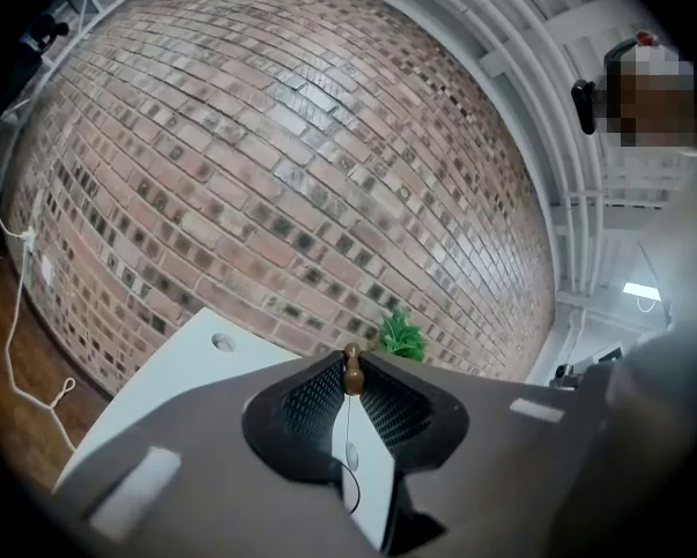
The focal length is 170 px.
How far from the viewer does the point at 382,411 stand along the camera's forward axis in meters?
0.081

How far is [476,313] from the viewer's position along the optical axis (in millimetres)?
752

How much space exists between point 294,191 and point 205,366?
1.397ft

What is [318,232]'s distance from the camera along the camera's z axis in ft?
1.435

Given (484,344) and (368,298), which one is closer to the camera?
(368,298)

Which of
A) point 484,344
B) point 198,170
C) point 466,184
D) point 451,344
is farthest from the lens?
point 484,344

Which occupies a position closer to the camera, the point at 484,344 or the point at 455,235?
the point at 455,235

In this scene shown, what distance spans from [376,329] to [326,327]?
16.8cm

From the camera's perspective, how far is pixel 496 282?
770 millimetres

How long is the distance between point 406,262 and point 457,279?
0.918ft

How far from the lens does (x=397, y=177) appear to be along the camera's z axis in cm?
47.3

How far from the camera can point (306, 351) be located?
499 mm

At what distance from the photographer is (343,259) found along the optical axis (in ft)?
1.558

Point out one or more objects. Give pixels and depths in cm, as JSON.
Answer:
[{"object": "spoon", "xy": [354, 373], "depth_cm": 10.0}]

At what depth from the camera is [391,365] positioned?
85 millimetres

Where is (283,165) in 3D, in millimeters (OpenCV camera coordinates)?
(-162, -282, 372)

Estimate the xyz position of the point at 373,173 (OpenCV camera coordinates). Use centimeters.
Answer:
(7.4, -30.1, 44.9)

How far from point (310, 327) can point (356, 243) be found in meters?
0.273
